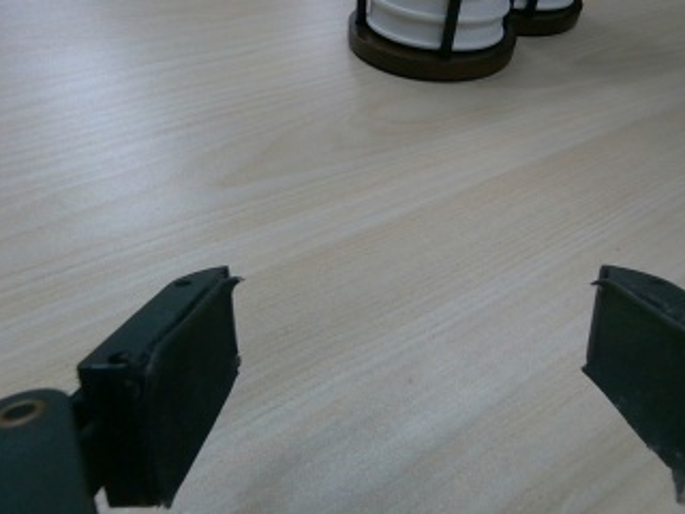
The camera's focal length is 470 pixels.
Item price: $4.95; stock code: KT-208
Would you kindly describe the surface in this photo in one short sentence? It is a smooth, light-coloured surface with a wood-grain pattern.
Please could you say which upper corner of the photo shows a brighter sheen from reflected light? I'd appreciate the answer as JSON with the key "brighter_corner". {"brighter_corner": "upper left"}
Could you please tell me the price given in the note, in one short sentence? The price given is $4.95.
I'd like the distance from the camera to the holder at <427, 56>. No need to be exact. 26 centimeters
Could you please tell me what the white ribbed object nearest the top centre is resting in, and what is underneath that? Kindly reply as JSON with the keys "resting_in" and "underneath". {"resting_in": "a dark holder with a round base and thin upright bars", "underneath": "a tabletop-like surface"}
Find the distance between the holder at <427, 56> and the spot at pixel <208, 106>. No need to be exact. 12 centimeters
